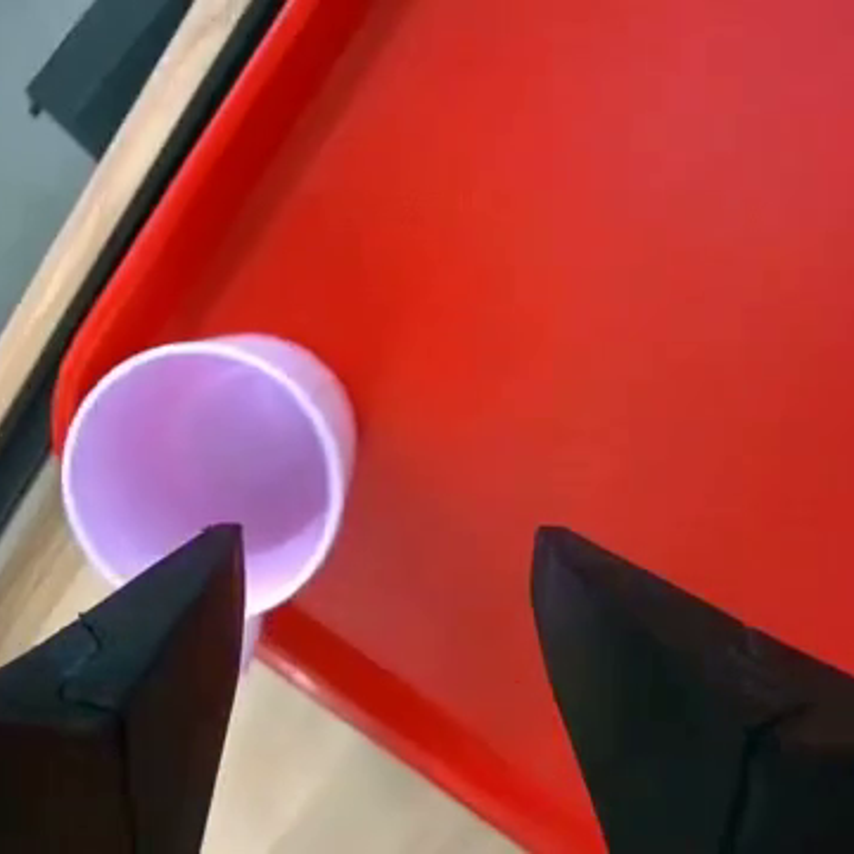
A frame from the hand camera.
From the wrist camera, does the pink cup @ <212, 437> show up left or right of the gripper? Looks like left.
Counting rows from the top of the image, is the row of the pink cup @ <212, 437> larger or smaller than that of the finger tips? The row number is smaller for the pink cup @ <212, 437>.
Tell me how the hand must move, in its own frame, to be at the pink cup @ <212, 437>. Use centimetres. Go 6.1 cm left, 5.8 cm down and 21.1 cm forward.
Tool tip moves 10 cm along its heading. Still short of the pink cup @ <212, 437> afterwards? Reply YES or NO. YES.
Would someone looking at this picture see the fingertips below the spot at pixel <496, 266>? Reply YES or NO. YES.
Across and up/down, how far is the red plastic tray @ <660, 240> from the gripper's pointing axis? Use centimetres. Shift 11.8 cm right and 2.4 cm up.
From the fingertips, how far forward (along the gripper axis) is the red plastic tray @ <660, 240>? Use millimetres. 210 mm ahead.
